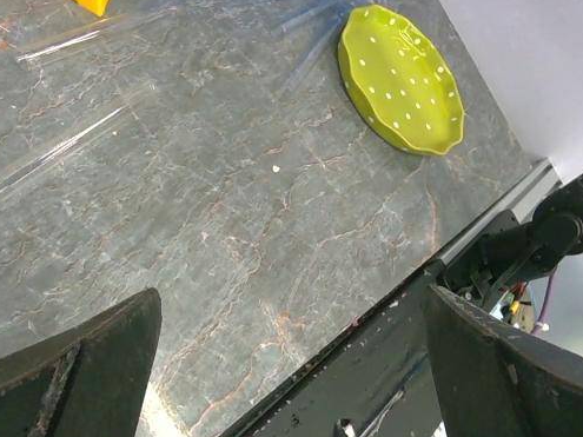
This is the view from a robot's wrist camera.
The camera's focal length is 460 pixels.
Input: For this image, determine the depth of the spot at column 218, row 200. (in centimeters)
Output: 36.3
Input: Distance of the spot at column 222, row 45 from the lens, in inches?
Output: 16.7
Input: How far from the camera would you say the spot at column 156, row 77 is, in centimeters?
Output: 37.1
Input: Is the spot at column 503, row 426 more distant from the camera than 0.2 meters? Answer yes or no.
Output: No
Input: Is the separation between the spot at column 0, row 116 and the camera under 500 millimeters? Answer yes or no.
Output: Yes
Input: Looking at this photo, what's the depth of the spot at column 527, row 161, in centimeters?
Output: 70.0
